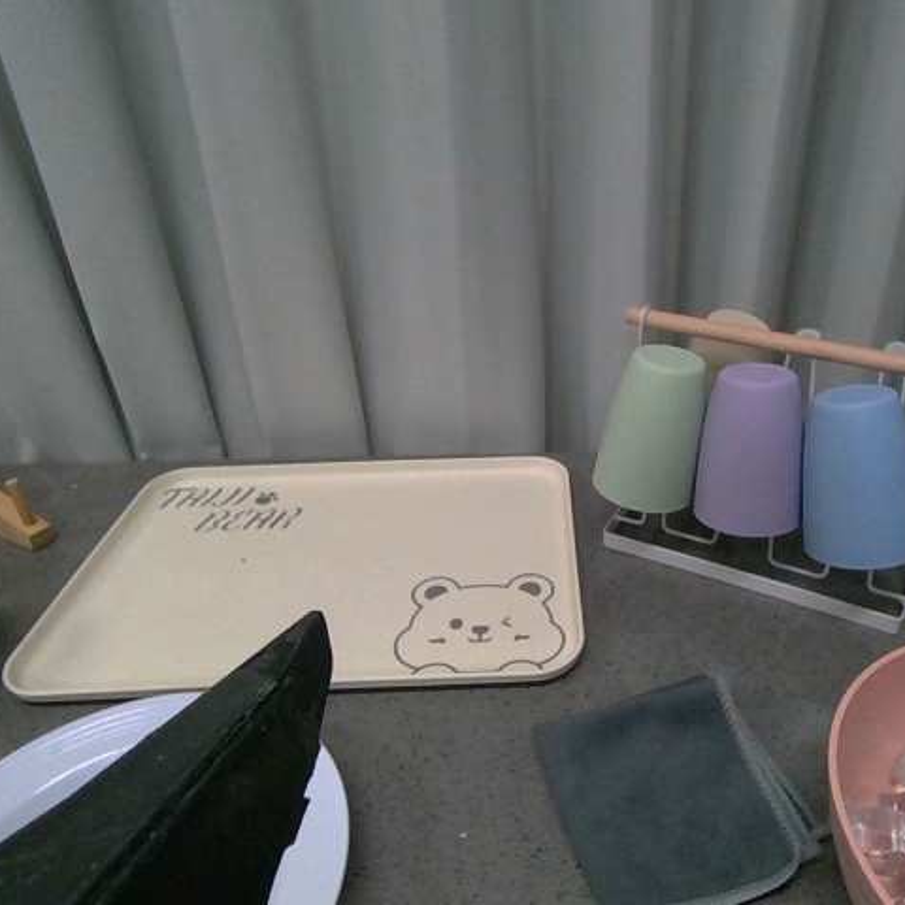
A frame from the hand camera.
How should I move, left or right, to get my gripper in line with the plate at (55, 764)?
left

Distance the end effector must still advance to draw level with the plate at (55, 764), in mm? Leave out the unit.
194

